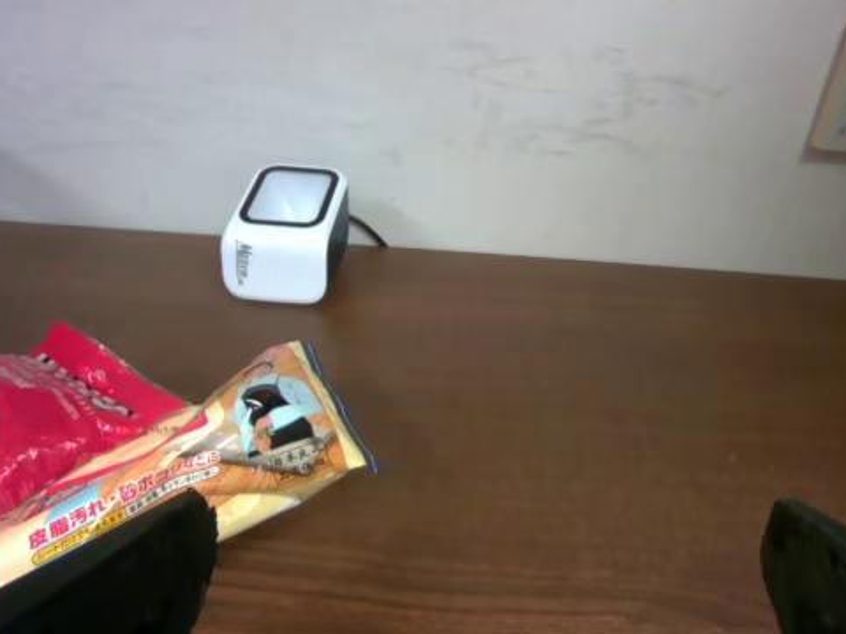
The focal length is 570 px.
Question: If a push sent the red snack packet at pixel (27, 412) sliding away from the white barcode scanner, which direction would it head from the camera's viewpoint, left or right?
Answer: Left.

Question: Would pushing the white barcode scanner to the right, as seen from the camera, move it toward the red snack packet at pixel (27, 412)?
Answer: No.

Question: In a depth map coloured red for near and blue for far, would the red snack packet at pixel (27, 412) be bluer than the white barcode scanner?
Answer: No.

Question: If the image is read out row by row starting from the top, is the white barcode scanner reached after the red snack packet at pixel (27, 412)?
Answer: No.

